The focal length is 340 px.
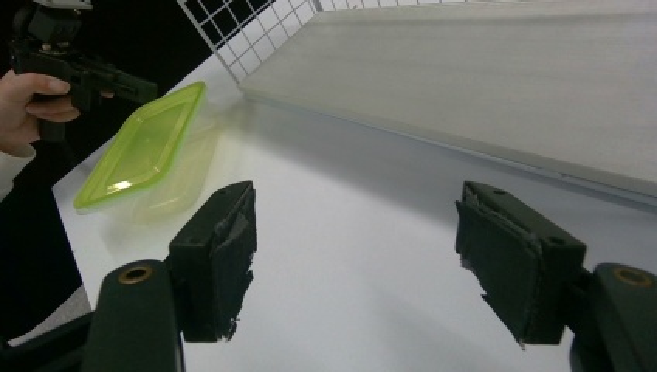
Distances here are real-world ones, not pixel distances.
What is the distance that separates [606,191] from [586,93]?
0.059 metres

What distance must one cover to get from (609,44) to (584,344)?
0.215 meters

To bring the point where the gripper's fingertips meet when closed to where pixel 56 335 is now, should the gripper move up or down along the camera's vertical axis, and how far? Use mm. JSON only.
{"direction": "down", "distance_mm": 21}

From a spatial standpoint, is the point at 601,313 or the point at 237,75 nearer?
the point at 601,313

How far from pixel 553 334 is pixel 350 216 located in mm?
155

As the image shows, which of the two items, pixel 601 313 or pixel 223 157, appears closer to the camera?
pixel 601 313

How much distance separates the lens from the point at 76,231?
14.21 inches

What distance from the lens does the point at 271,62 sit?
396mm

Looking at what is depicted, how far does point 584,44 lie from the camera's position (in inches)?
8.20

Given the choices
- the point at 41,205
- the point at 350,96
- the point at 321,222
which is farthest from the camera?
the point at 41,205

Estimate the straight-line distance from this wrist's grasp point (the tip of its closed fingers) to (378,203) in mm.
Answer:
109

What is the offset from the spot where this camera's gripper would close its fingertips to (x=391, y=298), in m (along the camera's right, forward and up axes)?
(0.024, 0.064, -0.053)

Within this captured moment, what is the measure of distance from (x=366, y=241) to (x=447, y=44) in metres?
0.176

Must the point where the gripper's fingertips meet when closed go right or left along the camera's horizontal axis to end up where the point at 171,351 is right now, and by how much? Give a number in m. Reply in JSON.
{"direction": "left", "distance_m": 0.032}

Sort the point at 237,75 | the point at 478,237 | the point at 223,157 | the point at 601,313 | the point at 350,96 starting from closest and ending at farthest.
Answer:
the point at 601,313
the point at 478,237
the point at 350,96
the point at 223,157
the point at 237,75

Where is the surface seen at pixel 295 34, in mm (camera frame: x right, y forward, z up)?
(-41, 420, 188)

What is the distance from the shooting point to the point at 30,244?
105.0 cm

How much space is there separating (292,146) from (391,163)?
10.1cm

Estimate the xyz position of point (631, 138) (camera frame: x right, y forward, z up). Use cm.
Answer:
(14.5, 15.9, 2.2)

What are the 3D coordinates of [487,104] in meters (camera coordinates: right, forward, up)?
(0.100, 0.211, 0.051)

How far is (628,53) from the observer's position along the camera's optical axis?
190 mm

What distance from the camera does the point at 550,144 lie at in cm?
17.5

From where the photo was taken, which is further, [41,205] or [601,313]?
[41,205]

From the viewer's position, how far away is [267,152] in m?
0.308

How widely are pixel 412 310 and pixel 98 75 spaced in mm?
392

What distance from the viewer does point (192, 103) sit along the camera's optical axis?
0.340m

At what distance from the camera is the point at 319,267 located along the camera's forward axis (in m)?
0.207
